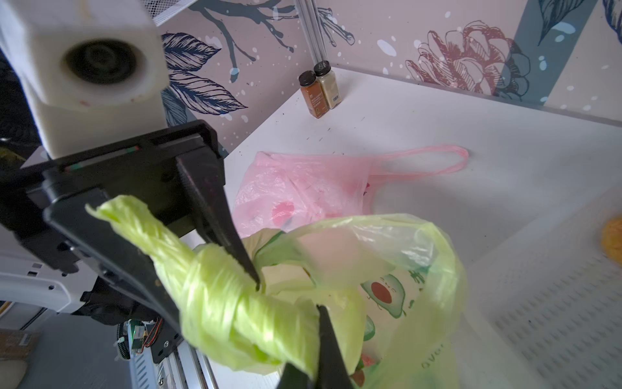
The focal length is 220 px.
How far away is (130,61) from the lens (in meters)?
0.081

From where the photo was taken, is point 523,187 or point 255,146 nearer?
point 523,187

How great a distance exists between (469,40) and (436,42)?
0.231ft

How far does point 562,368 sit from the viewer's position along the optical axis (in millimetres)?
235

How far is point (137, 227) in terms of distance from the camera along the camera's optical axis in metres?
0.086

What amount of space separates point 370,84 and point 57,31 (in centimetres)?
65.0

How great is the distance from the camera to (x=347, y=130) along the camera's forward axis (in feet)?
1.811

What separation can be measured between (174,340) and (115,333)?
174 mm

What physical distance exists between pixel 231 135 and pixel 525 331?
2.546 feet

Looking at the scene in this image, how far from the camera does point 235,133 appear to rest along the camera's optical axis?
2.401ft

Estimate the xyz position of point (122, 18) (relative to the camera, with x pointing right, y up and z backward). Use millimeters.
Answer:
(-60, 51, -69)

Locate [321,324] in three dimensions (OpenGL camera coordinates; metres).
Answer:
(0.003, -0.045, -0.080)

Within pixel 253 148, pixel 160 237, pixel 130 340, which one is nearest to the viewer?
pixel 160 237

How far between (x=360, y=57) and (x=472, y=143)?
435mm

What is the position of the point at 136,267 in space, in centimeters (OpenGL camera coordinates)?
(-7.8, -3.1, -9.6)

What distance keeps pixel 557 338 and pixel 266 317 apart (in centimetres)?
36.1

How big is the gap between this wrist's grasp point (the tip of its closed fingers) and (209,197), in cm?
8.1

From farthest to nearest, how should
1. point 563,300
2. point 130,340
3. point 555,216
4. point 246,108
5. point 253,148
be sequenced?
point 246,108 → point 253,148 → point 130,340 → point 555,216 → point 563,300

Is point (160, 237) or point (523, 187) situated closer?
point (160, 237)

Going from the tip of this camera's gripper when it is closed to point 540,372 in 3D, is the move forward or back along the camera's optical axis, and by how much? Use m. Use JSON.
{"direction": "forward", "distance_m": 0.143}

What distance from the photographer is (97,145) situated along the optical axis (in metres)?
0.116

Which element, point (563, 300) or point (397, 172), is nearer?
point (563, 300)

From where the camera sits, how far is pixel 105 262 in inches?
3.71

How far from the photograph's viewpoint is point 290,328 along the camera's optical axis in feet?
0.232

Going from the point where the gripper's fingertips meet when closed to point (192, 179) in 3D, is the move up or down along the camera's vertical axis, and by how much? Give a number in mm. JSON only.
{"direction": "up", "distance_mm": 58}

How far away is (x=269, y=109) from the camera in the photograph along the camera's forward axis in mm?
775

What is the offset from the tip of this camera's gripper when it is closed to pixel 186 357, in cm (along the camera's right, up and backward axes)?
(-22.3, -22.1, -28.9)
